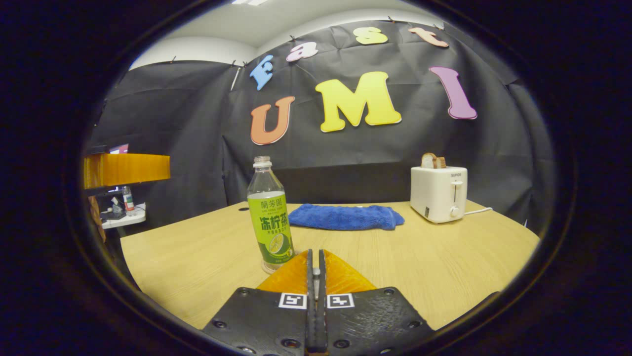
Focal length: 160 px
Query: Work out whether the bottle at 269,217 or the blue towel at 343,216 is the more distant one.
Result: It's the blue towel.
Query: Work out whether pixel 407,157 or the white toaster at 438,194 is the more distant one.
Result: It's pixel 407,157.
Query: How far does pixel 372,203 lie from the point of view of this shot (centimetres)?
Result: 69.6 cm from the camera.
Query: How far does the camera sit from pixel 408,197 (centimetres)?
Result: It's about 61.6 cm away.
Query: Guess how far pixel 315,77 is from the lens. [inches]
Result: Maybe 25.8 in.
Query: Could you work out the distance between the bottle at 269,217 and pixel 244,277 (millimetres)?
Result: About 139 mm.
